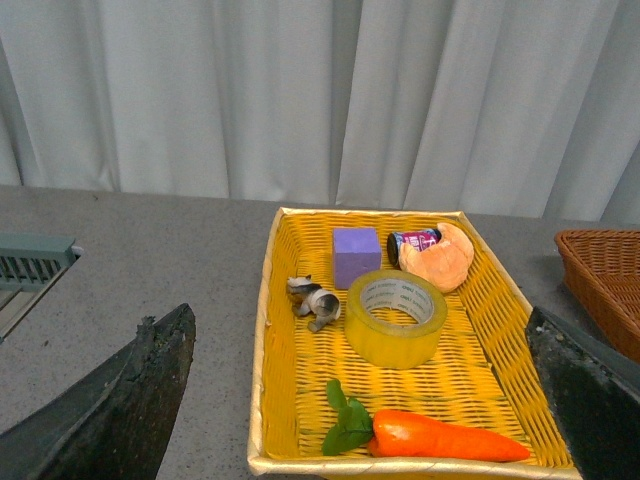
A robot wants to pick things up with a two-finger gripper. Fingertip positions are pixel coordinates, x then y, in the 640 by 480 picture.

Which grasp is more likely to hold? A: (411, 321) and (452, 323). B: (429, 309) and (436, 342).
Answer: A

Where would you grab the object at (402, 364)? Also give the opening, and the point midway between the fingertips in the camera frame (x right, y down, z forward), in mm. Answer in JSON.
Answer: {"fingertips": [[405, 319], [457, 321]], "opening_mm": 60, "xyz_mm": [129, 85, 458]}

